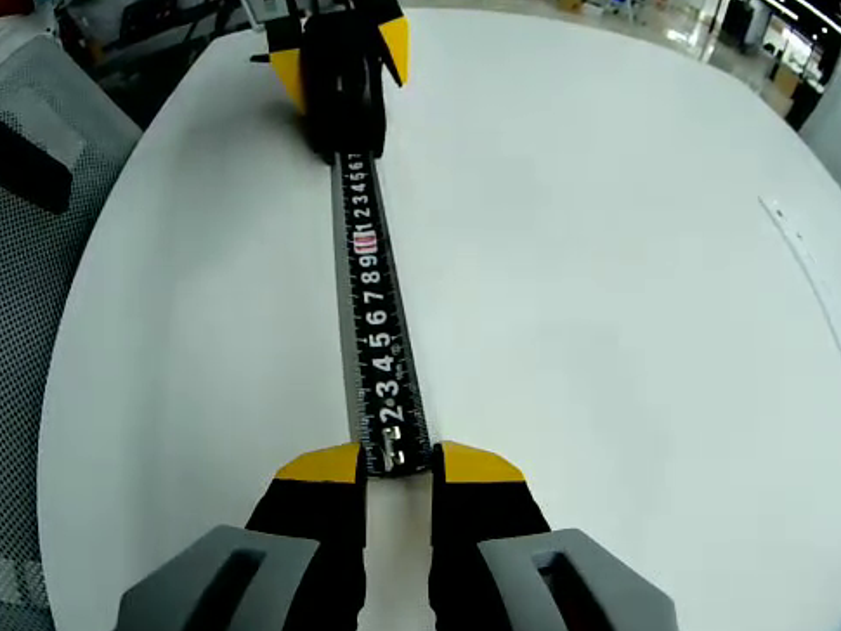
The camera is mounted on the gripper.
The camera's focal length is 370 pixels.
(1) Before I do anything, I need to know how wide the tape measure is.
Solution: Roughly 26 mm.
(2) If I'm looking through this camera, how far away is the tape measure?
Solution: The depth is 136 mm.
